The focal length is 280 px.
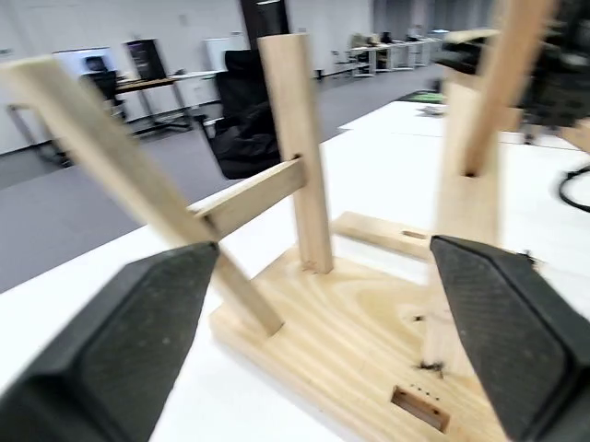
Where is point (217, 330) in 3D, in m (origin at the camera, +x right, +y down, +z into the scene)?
(-0.082, 0.088, 0.260)

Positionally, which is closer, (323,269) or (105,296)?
(105,296)

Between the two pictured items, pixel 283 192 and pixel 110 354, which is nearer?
pixel 110 354

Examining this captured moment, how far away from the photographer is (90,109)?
130mm

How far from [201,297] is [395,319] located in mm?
197

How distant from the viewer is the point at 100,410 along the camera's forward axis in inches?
1.98

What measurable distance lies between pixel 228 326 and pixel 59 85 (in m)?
0.203

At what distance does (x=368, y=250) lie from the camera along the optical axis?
1.165 feet

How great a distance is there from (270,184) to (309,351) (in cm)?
13.8

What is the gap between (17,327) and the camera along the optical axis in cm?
30.4

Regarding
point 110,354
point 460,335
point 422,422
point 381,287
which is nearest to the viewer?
point 110,354

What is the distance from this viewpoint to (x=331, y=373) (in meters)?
0.208

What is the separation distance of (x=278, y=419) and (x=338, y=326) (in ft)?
0.273

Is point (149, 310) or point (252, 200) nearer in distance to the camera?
point (149, 310)

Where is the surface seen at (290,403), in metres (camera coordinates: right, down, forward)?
(-0.011, 0.131, 0.217)

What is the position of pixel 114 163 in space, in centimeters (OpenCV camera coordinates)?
(-9.4, -3.6, 13.7)

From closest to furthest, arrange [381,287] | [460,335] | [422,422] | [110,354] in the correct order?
1. [110,354]
2. [460,335]
3. [422,422]
4. [381,287]

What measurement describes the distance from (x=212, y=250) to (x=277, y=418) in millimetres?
174

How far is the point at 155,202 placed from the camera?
0.499ft

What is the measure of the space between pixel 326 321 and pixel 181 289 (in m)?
0.189

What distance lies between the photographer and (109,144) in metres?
0.135

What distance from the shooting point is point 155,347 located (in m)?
0.065

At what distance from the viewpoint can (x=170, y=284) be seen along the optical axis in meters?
0.072
